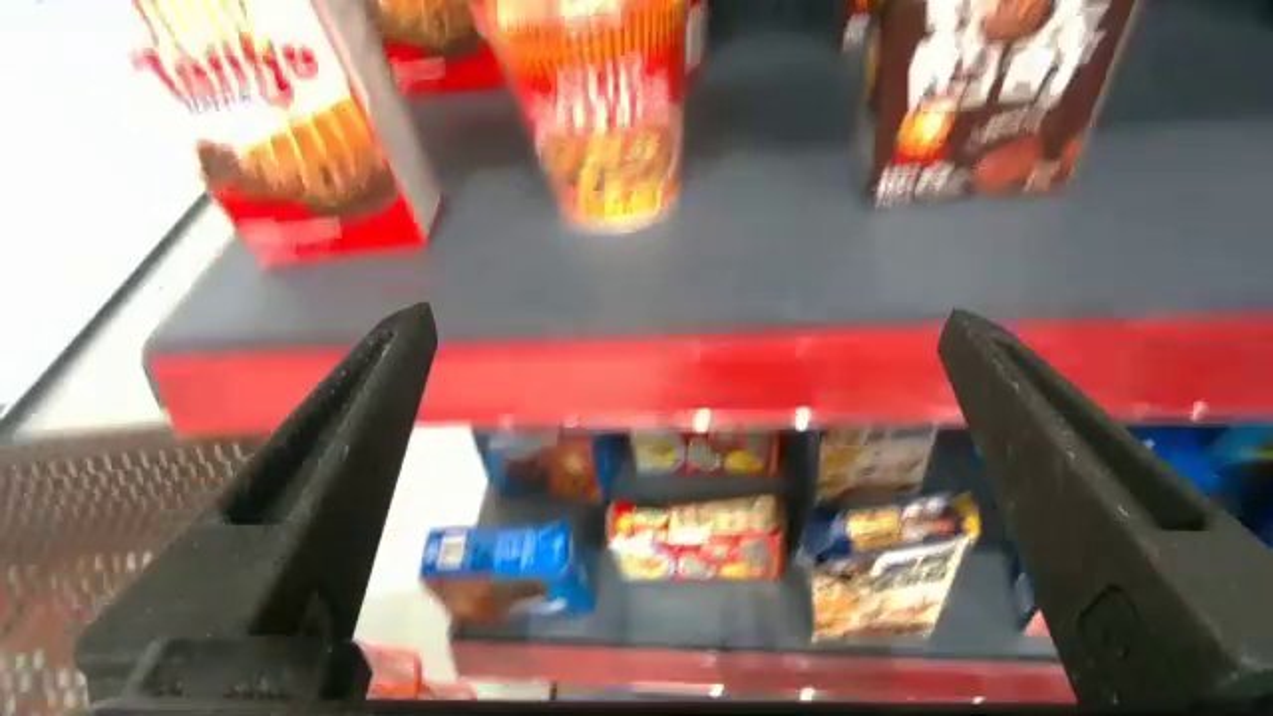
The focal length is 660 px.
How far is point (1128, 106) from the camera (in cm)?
34.2
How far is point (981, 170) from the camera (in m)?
0.30
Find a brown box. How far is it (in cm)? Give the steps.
Position in the image: (987, 68)
Edges: (868, 103), (1098, 103)
Apparent span = 1098 - 868 = 230 px
True span: about 9.4 cm
Depth = focal length * true span / apparent span = 660 * 9.4 / 230 = 27.0 cm
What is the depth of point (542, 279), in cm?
31.1
